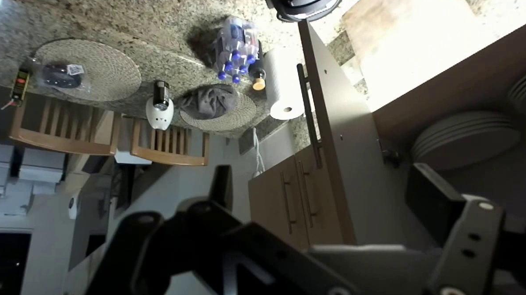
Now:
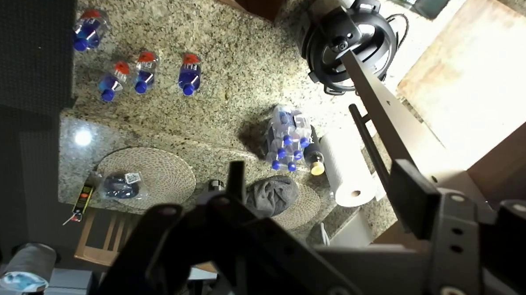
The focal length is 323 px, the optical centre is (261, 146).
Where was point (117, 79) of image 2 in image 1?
out of view
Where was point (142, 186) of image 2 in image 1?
[84, 78]
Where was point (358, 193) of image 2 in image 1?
[289, 109]
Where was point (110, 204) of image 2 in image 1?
[48, 91]
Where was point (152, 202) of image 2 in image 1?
[94, 94]
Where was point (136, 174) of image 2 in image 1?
[79, 66]
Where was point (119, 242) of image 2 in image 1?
[56, 127]
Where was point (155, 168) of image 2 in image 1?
[100, 63]
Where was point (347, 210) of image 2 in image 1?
[278, 120]
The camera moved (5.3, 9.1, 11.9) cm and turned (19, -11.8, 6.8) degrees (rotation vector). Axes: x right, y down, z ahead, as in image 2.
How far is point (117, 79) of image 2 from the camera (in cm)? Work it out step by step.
In image 1: out of view, so can't triangulate
Depth by eye ≈ 103.4 cm
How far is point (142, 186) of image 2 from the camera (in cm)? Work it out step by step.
In image 1: (84, 78)
Lens distortion: small
Corrected for the turn = (84, 78) rotated by (-19, 11.8, -6.8) degrees = (164, 203)
Disparity in x = 164 - 142 = 22 px
Pixels from centre = 164 - 261 = -97 px
Depth = (focal length * move right - pixels from centre * move ahead) / disparity = (323 * 5.3 - (-97) * 11.9) / 22 = (1711.9 - (-1154.3)) / 22 = 2866.2 / 22 = 130.3 cm
